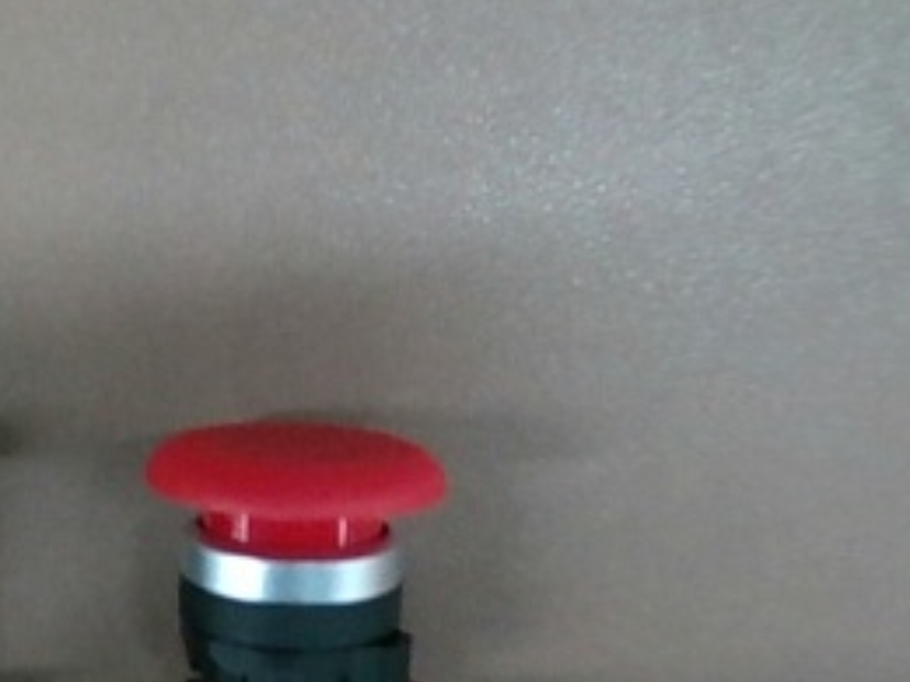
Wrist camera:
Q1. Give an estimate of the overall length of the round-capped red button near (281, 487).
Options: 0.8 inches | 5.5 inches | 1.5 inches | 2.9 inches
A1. 1.5 inches

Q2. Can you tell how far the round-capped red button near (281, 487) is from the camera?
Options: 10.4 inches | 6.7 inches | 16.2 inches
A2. 6.7 inches

